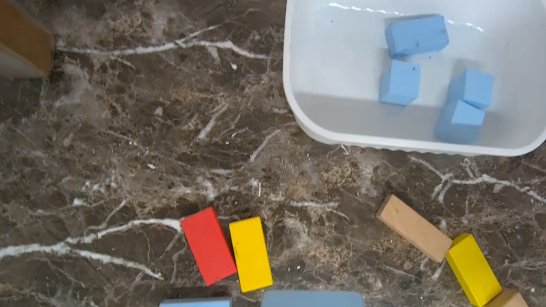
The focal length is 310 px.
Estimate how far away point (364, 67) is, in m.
0.319
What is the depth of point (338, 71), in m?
0.315
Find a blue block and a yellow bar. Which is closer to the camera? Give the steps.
Blue block: pixel (415, 36), depth: about 31.3 cm
Yellow bar: pixel (245, 231), depth: about 27.9 cm
Comparison: 27.9 < 31.3
Answer: yellow bar
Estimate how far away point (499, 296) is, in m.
0.299
